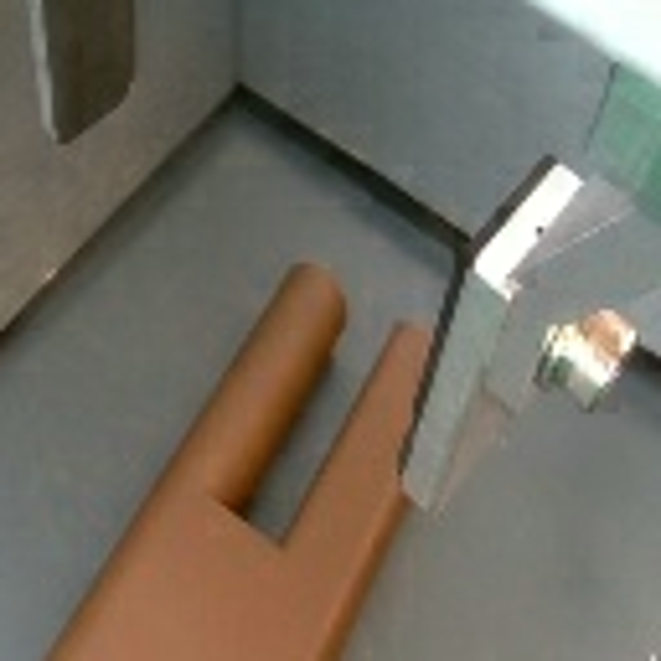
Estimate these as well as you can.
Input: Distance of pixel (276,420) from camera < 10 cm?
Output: No.
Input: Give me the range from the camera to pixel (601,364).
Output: Approx. 11.8 cm.
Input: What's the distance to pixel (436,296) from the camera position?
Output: Approx. 30.0 cm.
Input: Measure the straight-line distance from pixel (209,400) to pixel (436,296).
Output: Approx. 9.7 cm.
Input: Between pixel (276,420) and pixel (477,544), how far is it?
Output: Approx. 6.7 cm.
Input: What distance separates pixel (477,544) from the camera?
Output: Approx. 25.0 cm.
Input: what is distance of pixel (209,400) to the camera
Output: Approx. 24.1 cm.
